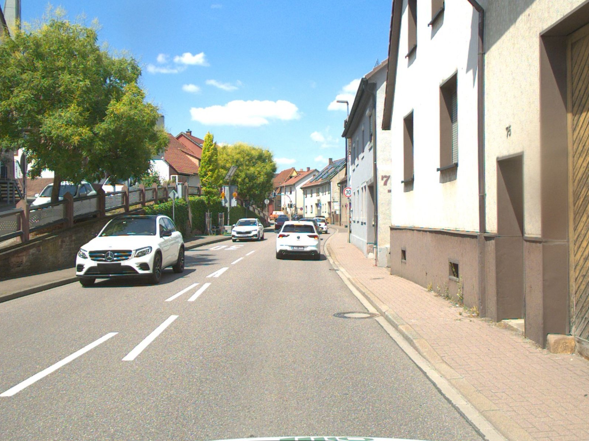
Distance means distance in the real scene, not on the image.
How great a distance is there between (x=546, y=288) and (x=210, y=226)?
1604 inches

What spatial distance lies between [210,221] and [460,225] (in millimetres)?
39896

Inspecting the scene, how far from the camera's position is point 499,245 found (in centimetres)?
816

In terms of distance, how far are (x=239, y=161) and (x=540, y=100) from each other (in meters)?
55.4

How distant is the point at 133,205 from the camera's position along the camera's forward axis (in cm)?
2706

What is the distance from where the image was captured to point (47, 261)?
662 inches

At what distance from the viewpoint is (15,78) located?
1687cm

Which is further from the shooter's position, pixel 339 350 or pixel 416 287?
pixel 416 287

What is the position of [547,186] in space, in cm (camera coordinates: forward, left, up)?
(669, -285, 36)

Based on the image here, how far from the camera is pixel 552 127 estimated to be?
668cm

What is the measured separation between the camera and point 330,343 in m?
7.45

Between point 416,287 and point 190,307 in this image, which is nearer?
point 190,307

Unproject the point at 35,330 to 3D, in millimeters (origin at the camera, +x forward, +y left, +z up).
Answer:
(8458, 3680, -1495)

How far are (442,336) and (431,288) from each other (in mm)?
4319

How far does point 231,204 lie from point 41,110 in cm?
3531

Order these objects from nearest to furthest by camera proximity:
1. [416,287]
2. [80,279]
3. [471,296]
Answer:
[471,296] < [416,287] < [80,279]

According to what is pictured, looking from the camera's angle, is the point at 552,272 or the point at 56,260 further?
the point at 56,260

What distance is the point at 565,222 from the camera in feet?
22.0

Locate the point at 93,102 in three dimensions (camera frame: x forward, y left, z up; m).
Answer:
(17.57, 5.94, 3.33)

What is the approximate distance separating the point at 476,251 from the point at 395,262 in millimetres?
7029

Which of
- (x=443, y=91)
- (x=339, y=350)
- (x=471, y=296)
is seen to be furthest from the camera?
(x=443, y=91)

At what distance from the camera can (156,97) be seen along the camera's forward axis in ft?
67.5

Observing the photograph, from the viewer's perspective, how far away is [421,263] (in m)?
12.8
